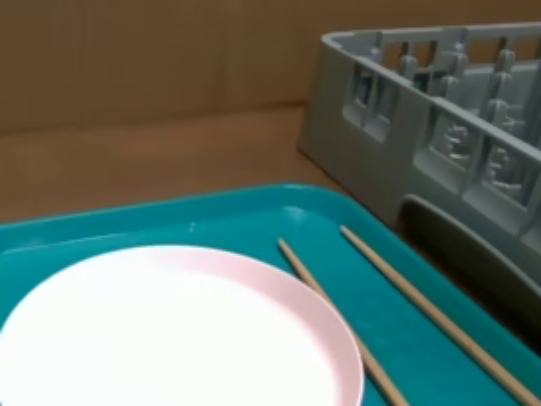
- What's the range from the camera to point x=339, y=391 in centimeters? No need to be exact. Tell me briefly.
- Maybe 33 centimeters.
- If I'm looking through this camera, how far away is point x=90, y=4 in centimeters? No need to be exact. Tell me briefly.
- Somewhere near 56 centimeters.
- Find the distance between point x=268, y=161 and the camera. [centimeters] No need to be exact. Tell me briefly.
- Around 59 centimeters.
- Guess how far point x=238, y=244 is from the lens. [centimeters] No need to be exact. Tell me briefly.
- Depth: 46 centimeters.
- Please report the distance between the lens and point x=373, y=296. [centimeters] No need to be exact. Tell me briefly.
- Looks like 43 centimeters.
